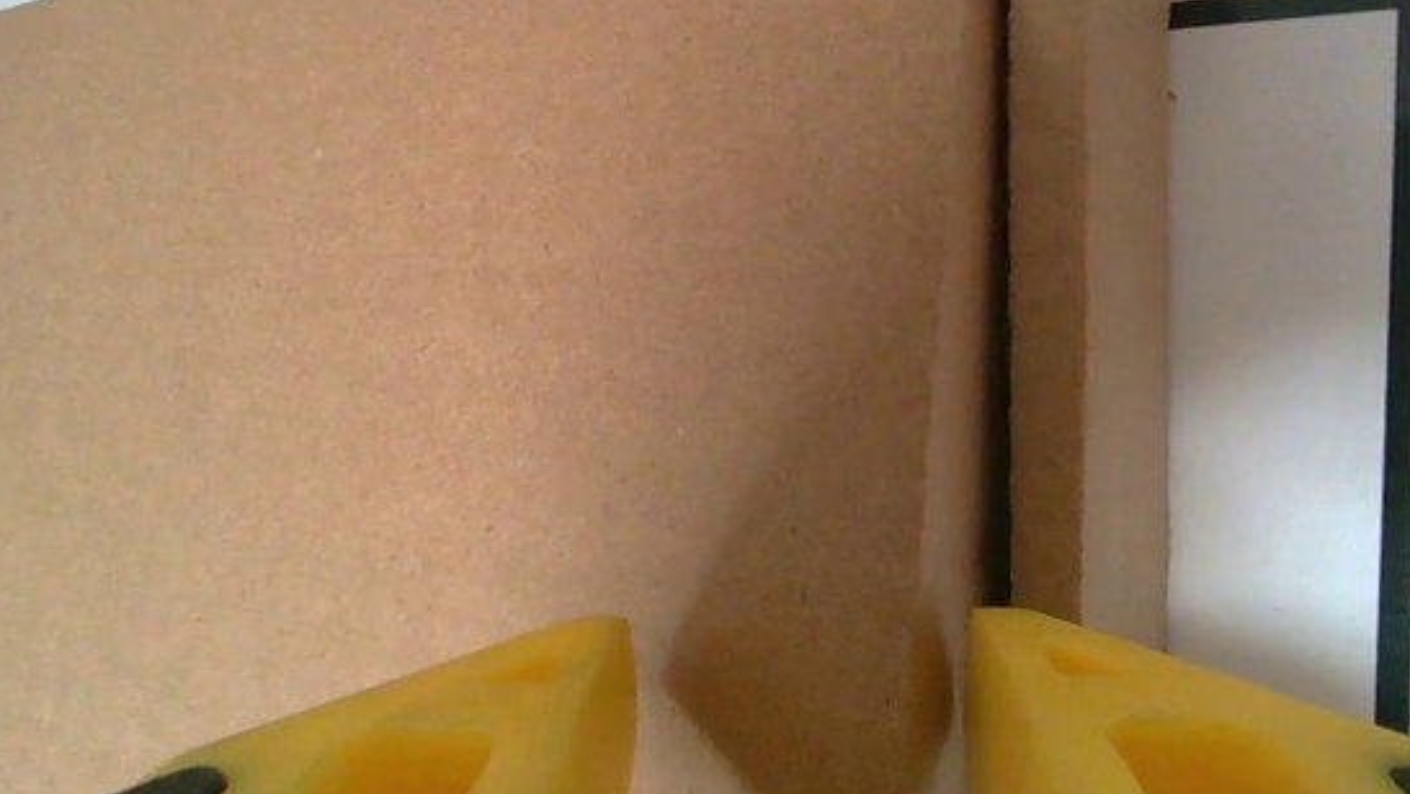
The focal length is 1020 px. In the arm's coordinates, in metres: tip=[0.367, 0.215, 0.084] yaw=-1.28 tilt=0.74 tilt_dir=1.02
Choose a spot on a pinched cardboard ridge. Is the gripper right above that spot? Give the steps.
Pinched cardboard ridge: at (800, 694)
Spot straight below the gripper: (800, 667)
Offset right in the picture ≈ 0.000 m
Offset up in the picture ≈ -0.002 m
Picture right, in the arm's axes = (cos(yaw), sin(yaw)) = (cos(-1.28), sin(-1.28)) = (0.287, -0.958)
Picture up, in the arm's axes = (-sin(yaw), cos(yaw)) = (0.958, 0.287)
Move = offset right * picture right + offset up * picture up = 0.000 * (0.287, -0.958) + (-0.002) * (0.958, 0.287) = (-0.002, -0.001) m
New position = tip + move = (0.367, 0.215) + (-0.002, -0.001) = (0.365, 0.214) m
Distance to move = sqrt((-0.002)^2 + (-0.001)^2) = 0.002 m
Lined up (within 0.02 m)? 0.002 < 0.02, so yes
